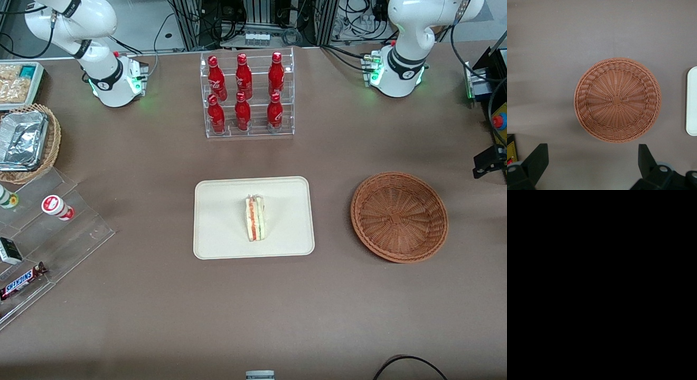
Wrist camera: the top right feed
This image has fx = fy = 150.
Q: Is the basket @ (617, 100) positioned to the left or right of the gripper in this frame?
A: right
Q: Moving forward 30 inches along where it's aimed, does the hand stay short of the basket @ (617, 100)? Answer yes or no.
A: no
